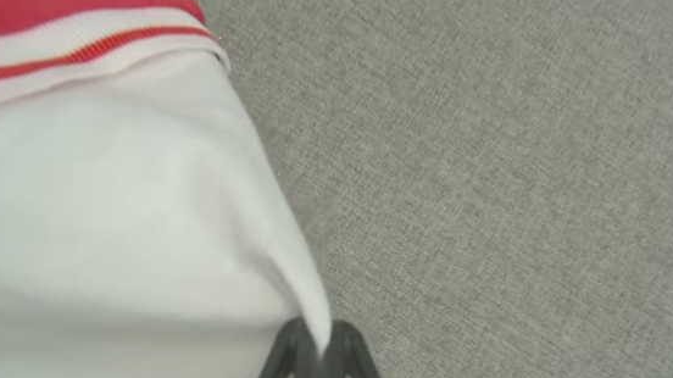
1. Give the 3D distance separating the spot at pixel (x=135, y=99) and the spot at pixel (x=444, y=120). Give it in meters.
0.104 m.
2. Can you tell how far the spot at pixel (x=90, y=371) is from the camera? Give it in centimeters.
11.1 cm.
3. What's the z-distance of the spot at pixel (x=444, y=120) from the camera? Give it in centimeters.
19.5 cm.
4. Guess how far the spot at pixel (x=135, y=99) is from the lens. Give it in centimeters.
12.3 cm.
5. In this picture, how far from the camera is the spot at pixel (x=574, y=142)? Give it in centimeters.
20.7 cm.
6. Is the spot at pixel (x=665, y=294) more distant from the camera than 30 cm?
No.
